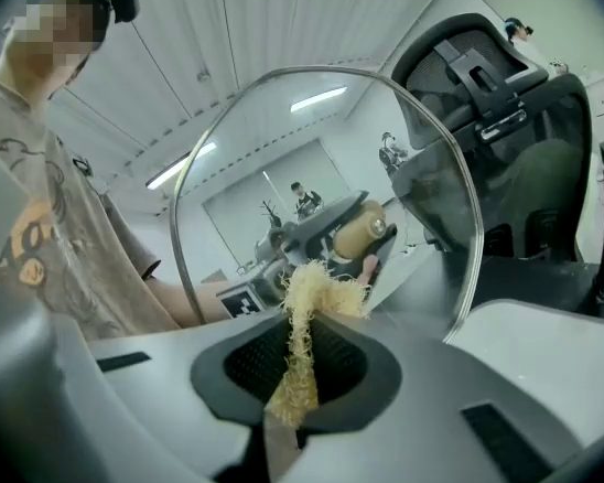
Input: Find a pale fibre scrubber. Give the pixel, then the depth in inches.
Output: (314, 290), 4.4in
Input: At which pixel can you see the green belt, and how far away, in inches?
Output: I can't see the green belt here.
